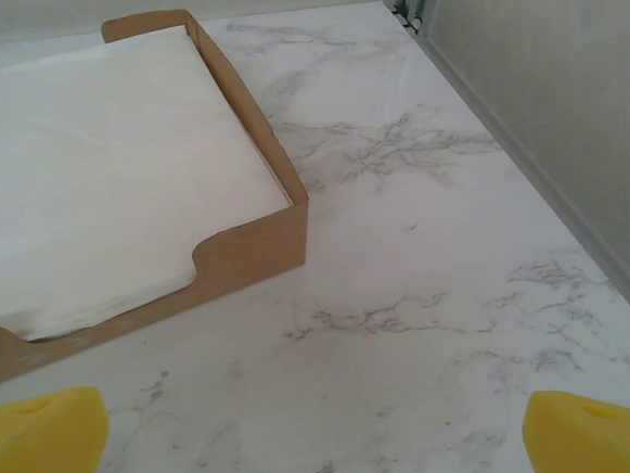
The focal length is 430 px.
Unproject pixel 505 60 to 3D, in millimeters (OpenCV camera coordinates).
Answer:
(173, -160, 391)

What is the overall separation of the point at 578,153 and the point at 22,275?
1.236 feet

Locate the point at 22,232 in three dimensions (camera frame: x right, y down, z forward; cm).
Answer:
(-14.2, -0.2, 20.6)

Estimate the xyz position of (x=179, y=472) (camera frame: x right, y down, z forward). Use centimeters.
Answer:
(-6.1, 10.6, 18.8)

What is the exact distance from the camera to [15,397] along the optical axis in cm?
20.4

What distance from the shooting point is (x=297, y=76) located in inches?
14.65

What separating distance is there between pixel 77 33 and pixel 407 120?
0.315 metres

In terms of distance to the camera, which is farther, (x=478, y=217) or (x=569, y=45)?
(x=569, y=45)

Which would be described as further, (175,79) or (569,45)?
(569,45)

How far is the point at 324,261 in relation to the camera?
0.260m

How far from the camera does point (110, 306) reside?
7.91 inches

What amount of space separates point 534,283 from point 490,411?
0.088m

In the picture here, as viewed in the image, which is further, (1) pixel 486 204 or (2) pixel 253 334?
(1) pixel 486 204

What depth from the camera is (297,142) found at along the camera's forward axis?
32.1cm

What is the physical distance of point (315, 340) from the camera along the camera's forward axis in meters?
0.230

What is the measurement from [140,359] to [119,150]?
11.7 cm

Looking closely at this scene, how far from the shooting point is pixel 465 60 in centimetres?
43.9

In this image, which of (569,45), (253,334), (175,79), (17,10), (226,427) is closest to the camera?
(226,427)

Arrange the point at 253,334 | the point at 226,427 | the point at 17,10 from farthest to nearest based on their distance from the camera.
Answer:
the point at 17,10 > the point at 253,334 > the point at 226,427

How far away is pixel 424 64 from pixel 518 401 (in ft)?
0.987

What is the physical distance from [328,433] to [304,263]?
0.096 meters

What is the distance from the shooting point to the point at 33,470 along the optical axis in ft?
0.231

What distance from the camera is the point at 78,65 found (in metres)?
0.288
